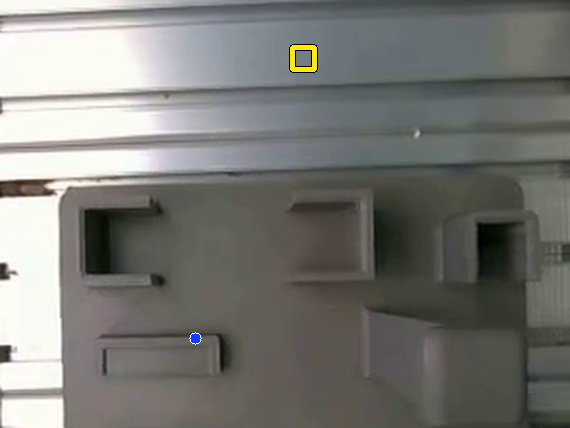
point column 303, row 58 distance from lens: 0.374 m
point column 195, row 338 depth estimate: 0.341 m
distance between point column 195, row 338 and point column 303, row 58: 0.142 m
